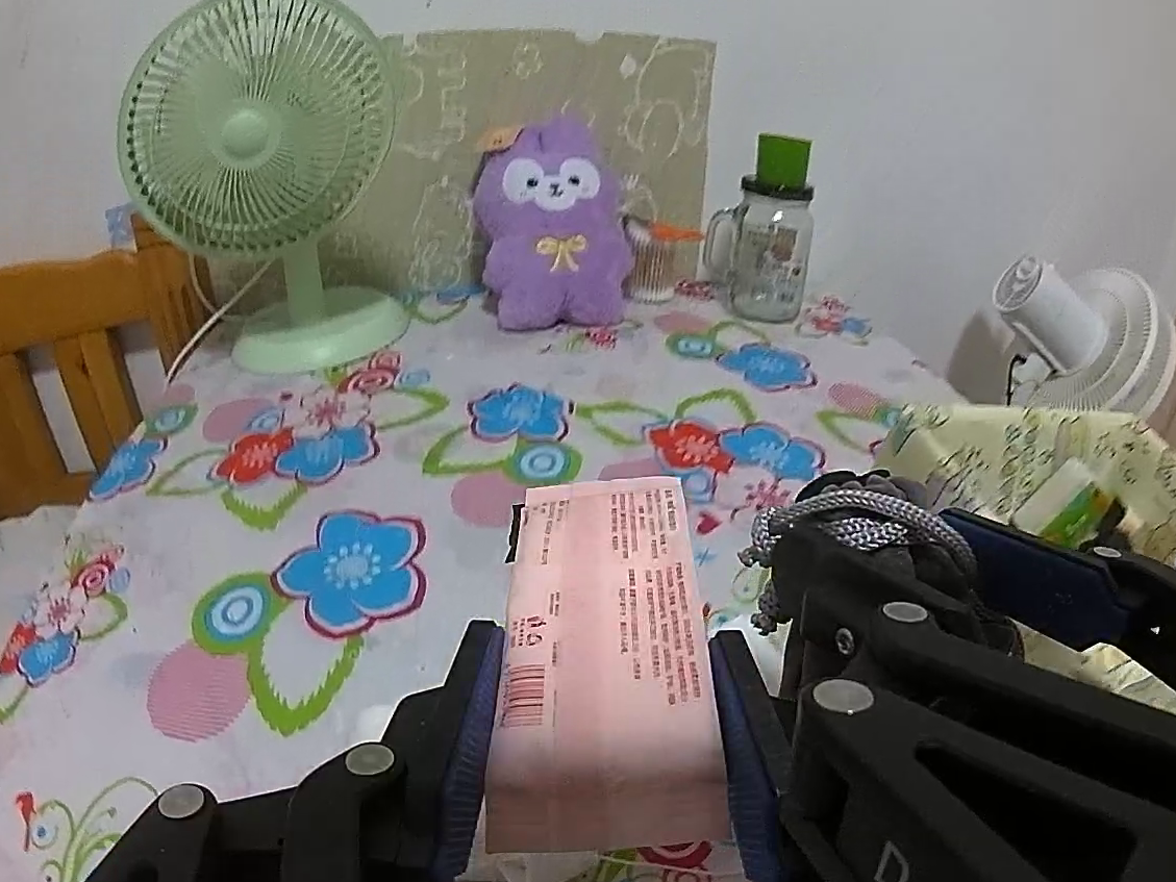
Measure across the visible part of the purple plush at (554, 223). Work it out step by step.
True size ≈ 12.6 cm
Edge pixels: (485, 232), (618, 215)
Apparent size = √((618 − 485)² + (232 − 215)²) = 134 px
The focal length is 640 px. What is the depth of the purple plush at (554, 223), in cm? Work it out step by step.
Depth = focal length × true size ÷ apparent size = 640 × 12.6 ÷ 134 = 60.2 cm
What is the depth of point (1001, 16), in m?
0.568
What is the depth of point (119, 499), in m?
0.351
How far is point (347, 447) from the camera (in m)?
0.413
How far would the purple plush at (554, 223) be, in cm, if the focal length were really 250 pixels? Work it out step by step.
Depth = focal length × true size ÷ apparent size = 250 × 12.6 ÷ 134 = 23.5 cm
